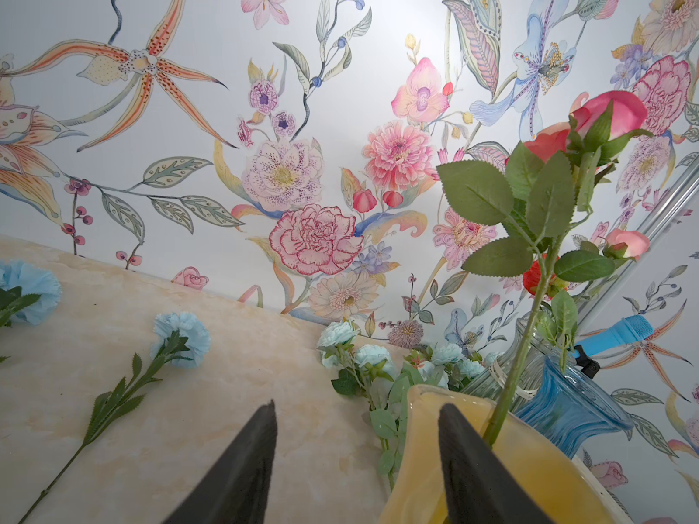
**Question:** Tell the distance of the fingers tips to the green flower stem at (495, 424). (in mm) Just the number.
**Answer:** 129

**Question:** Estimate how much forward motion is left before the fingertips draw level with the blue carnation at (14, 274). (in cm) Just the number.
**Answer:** 18.7

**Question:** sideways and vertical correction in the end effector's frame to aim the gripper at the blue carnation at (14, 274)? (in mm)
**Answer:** left 338, down 57

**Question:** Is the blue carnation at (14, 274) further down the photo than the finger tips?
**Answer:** no

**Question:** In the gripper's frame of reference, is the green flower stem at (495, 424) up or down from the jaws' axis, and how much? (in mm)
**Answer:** down 81

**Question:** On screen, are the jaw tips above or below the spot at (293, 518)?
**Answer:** above

